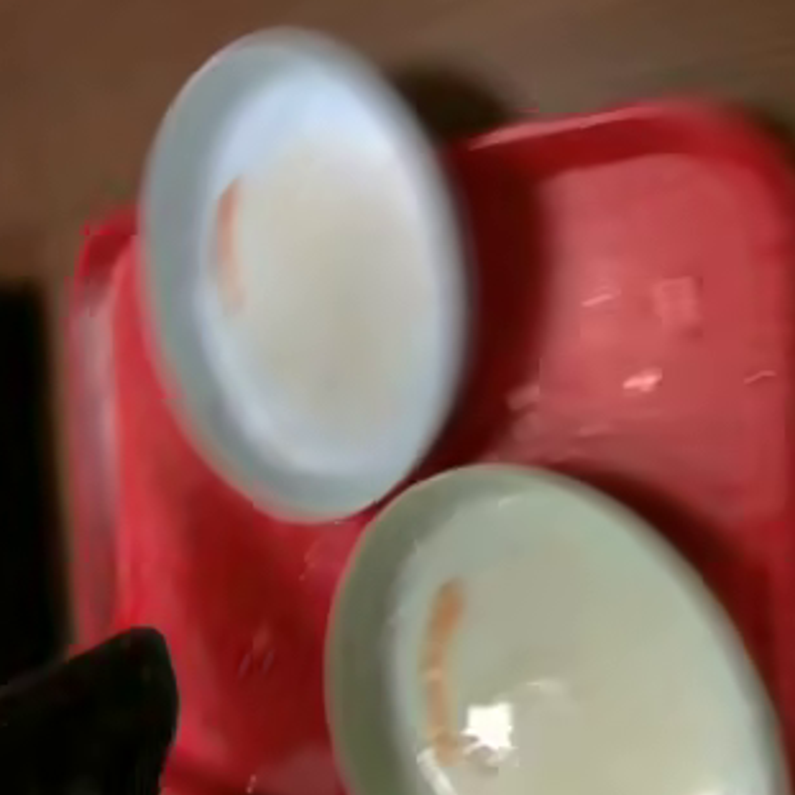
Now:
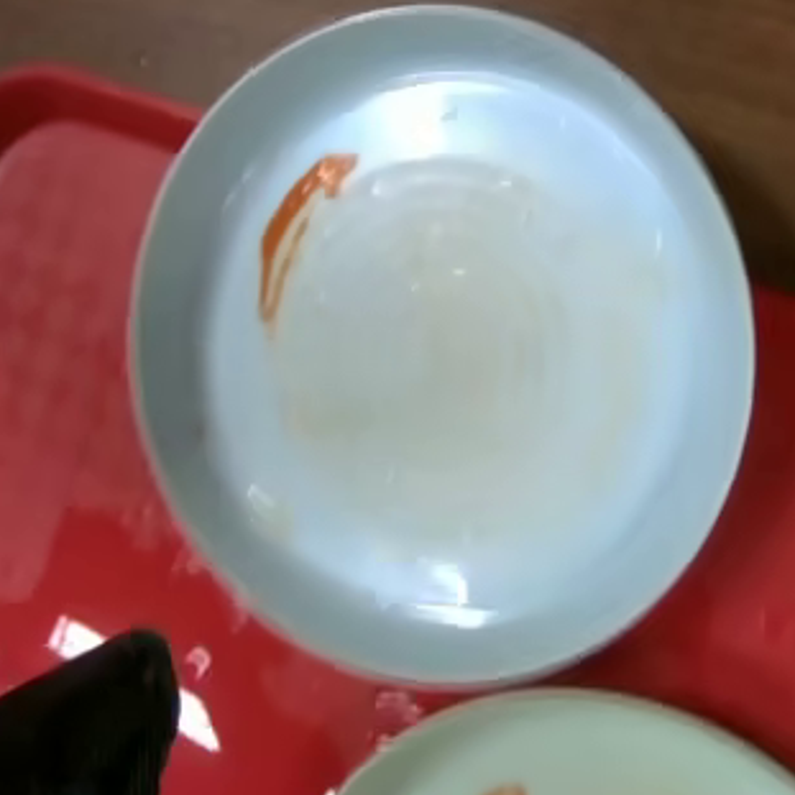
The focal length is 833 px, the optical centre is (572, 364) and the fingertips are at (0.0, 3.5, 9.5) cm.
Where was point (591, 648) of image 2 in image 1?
[420, 433]
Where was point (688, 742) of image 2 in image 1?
[534, 493]
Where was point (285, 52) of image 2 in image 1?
[162, 137]
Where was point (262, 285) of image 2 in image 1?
[226, 292]
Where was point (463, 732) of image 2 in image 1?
[399, 537]
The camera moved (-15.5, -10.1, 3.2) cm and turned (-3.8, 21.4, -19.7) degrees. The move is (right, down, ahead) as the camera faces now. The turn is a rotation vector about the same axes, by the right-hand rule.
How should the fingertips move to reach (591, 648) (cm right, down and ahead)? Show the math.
Same point in image 1: (420, 433)
Lens distortion: small
Corrected for the turn = (420, 433) rotated by (3.8, -21.4, 19.7) degrees = (56, 261)
Disparity in x = 56 - 591 = -535 px
Pixels from centre = 56 - 572 = -516 px
Depth = (focal length * move right - pixels from centre * move ahead) / disparity = (833 * (-15.5) - (-516) * 3.2) / (-535) = (-12911.5 - (-1651.2)) / (-535) = -11260.3 / (-535) = 21.0 cm
Right of the camera = (x - centre x) * depth / focal length = (591 - 572) * 21.0 / 833 = 0.5 cm
Down from the camera = (y - centre y) * depth / focal length = (648 - 364) * 21.0 / 833 = 7.2 cm
From the fingertips = (right, down, depth) - fingertips = (0.5, 7.2, 21.0) - (0.0, 3.5, 9.5) = (0.5, 3.7, 11.5) cm
Between the fingers? no
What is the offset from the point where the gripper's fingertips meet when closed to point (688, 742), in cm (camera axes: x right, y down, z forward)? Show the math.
Same point in image 1: (534, 493)
Lens distortion: small
Corrected for the turn = (534, 493) rotated by (3.8, -21.4, 19.7) degrees = (171, 368)
Disparity in x = 171 - 688 = -517 px
Pixels from centre = 171 - 572 = -401 px
Depth = (focal length * move right - pixels from centre * move ahead) / disparity = (833 * (-15.5) - (-401) * 3.2) / (-517) = (-12911.5 - (-1283.2)) / (-517) = -11628.3 / (-517) = 22.5 cm
Right of the camera = (x - centre x) * depth / focal length = (688 - 572) * 22.5 / 833 = 3.1 cm
Down from the camera = (y - centre y) * depth / focal length = (742 - 364) * 22.5 / 833 = 10.2 cm
From the fingertips = (right, down, depth) - fingertips = (3.1, 10.2, 22.5) - (0.0, 3.5, 9.5) = (3.1, 6.7, 13.0) cm
Between the fingers? no
